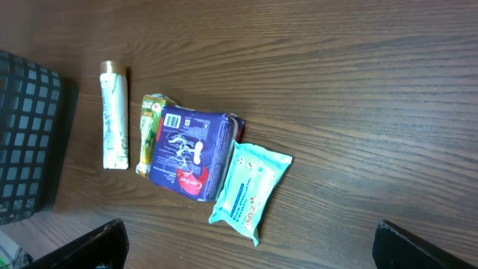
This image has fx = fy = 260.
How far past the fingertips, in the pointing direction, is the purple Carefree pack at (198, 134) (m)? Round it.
~0.25 metres.
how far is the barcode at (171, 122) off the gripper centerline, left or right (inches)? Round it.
5 inches to the left.
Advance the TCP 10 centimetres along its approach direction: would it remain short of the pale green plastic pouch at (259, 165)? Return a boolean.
True
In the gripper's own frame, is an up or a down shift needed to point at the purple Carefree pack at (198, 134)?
Down.
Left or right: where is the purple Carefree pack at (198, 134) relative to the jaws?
Left.
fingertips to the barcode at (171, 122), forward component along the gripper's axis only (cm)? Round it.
~29 centimetres.
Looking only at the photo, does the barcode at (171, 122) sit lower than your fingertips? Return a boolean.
False.
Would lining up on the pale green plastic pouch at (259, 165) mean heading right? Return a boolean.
True
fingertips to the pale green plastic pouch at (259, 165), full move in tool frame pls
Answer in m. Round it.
0.01 metres to the right, 0.10 metres down, 0.22 metres forward.
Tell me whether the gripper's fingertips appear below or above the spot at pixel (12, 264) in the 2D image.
Above.
